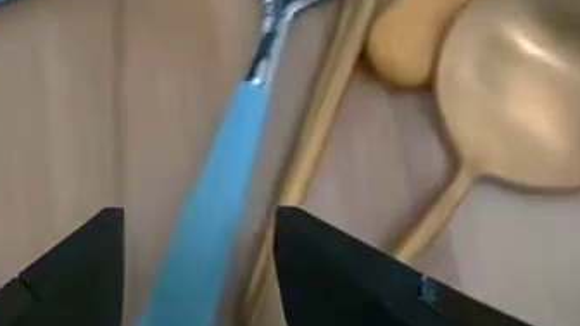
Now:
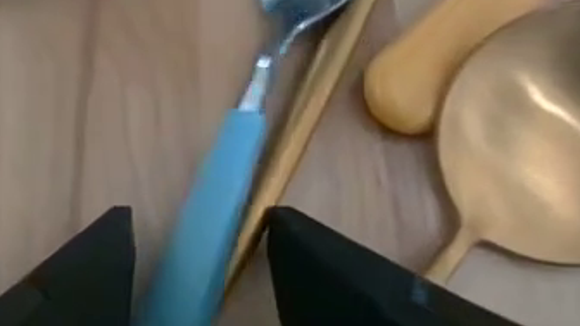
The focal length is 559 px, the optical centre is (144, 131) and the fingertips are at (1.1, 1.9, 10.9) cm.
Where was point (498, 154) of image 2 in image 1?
[491, 97]
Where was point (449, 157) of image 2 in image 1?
[448, 104]
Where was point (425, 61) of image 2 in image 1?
[422, 19]
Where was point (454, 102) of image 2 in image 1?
[449, 55]
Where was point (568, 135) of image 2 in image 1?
[554, 75]
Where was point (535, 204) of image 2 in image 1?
[529, 138]
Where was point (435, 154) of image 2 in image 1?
[436, 102]
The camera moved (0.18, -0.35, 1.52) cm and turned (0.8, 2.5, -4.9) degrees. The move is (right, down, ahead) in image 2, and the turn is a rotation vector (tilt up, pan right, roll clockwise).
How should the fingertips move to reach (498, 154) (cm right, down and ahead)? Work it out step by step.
Match in image 1: (491, 97)
Lens distortion: small
With the camera's turn undone = (491, 97) rotated by (-0.8, -2.5, 4.9) degrees = (459, 134)
Disparity in x = 459 - 498 = -39 px
Pixels from centre = 459 - 144 = 315 px
Depth = (focal length * move right - pixels from centre * move ahead) / disparity = (559 * 0.18 - 315 * 1.52) / (-39) = (100.62 - 478.8) / (-39) = -378.18 / (-39) = 9.7 cm
Right of the camera = (x - centre x) * depth / focal length = (498 - 144) * 9.7 / 559 = 6.1 cm
Down from the camera = (y - centre y) * depth / focal length = (154 - 131) * 9.7 / 559 = 0.4 cm
From the fingertips = (right, down, depth) - fingertips = (6.1, 0.4, 9.7) - (1.1, 1.9, 10.9) = (5.0, -1.5, -1.2) cm
Between the fingers? no
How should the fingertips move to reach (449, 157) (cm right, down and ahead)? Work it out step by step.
Match in image 1: (448, 104)
Lens distortion: small
With the camera's turn undone = (448, 104) rotated by (-0.8, -2.5, 4.9) degrees = (418, 137)
Disparity in x = 418 - 449 = -31 px
Pixels from centre = 418 - 144 = 274 px
Depth = (focal length * move right - pixels from centre * move ahead) / disparity = (559 * 0.18 - 274 * 1.52) / (-31) = (100.62 - 416.48) / (-31) = -315.86 / (-31) = 10.2 cm
Right of the camera = (x - centre x) * depth / focal length = (449 - 144) * 10.2 / 559 = 5.6 cm
Down from the camera = (y - centre y) * depth / focal length = (157 - 131) * 10.2 / 559 = 0.5 cm
From the fingertips = (right, down, depth) - fingertips = (5.6, 0.5, 10.2) - (1.1, 1.9, 10.9) = (4.5, -1.4, -0.7) cm
Between the fingers? maybe
